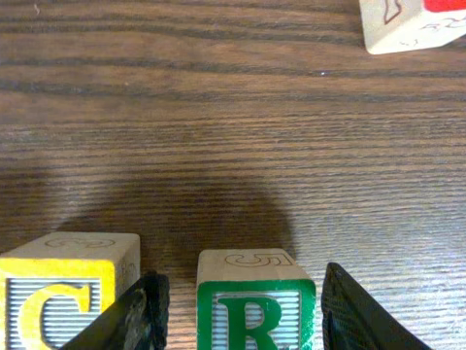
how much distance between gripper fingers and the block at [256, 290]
about 19 millimeters
